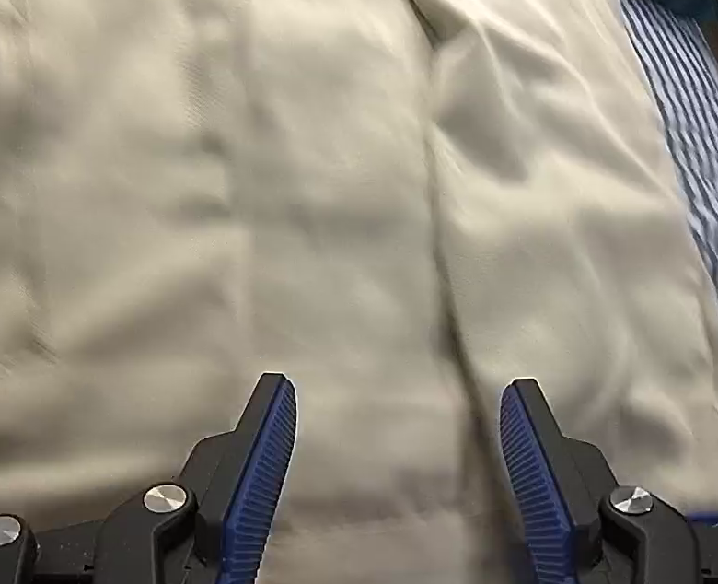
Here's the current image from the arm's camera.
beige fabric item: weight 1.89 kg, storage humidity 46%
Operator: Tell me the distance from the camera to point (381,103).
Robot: Somewhere near 244 mm.
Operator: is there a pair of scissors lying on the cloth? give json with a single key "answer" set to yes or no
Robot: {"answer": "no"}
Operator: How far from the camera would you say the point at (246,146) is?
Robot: Estimated at 209 mm.
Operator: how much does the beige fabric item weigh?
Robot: 1.89 kg
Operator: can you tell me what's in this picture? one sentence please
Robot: a black gripper with blue ridged pads is held open over a slightly shiny beige fabric item with folds and creases, with some blue and white striped cloth at the upper right.
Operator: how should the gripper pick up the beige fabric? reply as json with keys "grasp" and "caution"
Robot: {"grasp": "pinch a raised fold of the cloth between the two fingers and lift slowly", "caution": "avoid grabbing the striped cloth along with it"}
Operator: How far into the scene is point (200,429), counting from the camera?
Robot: Around 169 mm.
